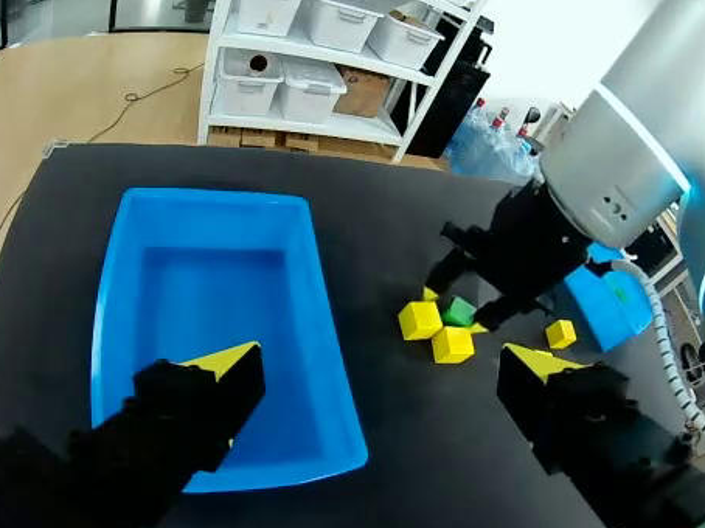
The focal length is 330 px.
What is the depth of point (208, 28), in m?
1.955
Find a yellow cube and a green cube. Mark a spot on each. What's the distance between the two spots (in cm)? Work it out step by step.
Yellow cube: pixel (418, 319), depth: about 31.3 cm
Green cube: pixel (460, 314), depth: about 33.9 cm
Difference in the image plane: about 4.9 cm
Depth difference = 33.9 - 31.3 = 2.6 cm
Straight-line distance = sqrt(difference in the image plane^2 + depth difference^2) = sqrt(4.9^2 + 2.6^2) = 5.5 cm
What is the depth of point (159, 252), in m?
0.266
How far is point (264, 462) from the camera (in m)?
0.194
